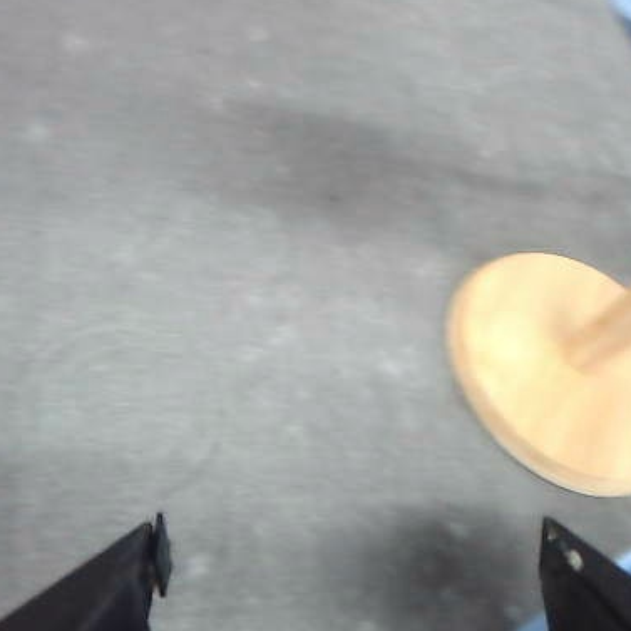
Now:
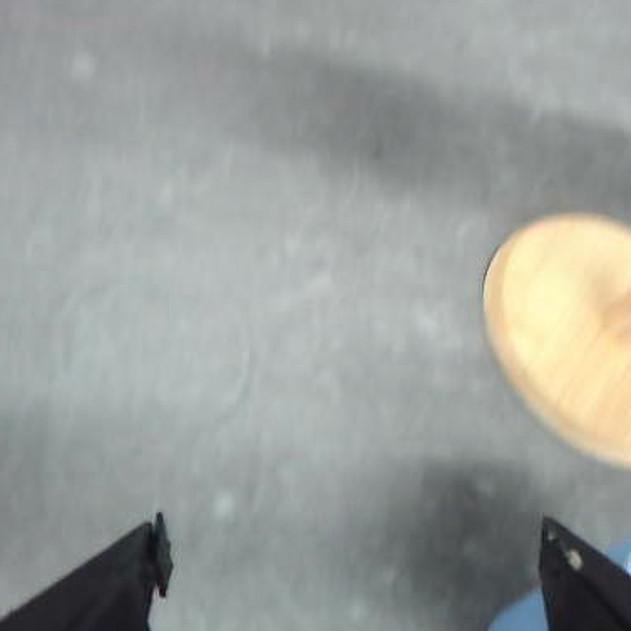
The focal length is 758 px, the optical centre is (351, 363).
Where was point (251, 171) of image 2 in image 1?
[211, 226]
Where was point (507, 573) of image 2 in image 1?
[486, 617]
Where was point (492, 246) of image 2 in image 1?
[452, 287]
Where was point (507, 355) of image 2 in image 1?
[473, 394]
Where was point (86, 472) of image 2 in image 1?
[55, 543]
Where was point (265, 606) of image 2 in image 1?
out of view
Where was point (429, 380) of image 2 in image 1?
[398, 424]
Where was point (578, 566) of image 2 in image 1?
on the gripper
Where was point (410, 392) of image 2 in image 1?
[380, 437]
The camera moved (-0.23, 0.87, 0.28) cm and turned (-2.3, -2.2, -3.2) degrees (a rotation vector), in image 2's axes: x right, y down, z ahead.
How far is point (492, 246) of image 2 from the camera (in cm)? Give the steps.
Match in image 1: (452, 287)
Lens distortion: small
Corrected for the turn = (452, 287) rotated by (2.3, 2.2, 3.2) degrees = (487, 262)
Shift in y = 262 - 246 = 16 px
Pixels from centre = 262 - 363 = -101 px
Depth = (focal length · move down - pixels from centre · move ahead) / shift = (758 · 0.87 - (-101) · 0.28) / 16 = (659.46 - (-28.28)) / 16 = 687.74 / 16 = 43.0 cm
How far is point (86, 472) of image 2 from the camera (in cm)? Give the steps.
Match in image 1: (55, 543)
Lens distortion: small
Corrected for the turn = (55, 543) rotated by (2.3, 2.2, 3.2) degrees = (82, 493)
Shift in y = 493 - 472 = 21 px
Pixels from centre = 493 - 363 = 130 px
Depth = (focal length · move down - pixels from centre · move ahead) / shift = (758 · 0.87 - 130 · 0.28) / 21 = (659.46 - 36.4) / 21 = 623.06 / 21 = 29.7 cm
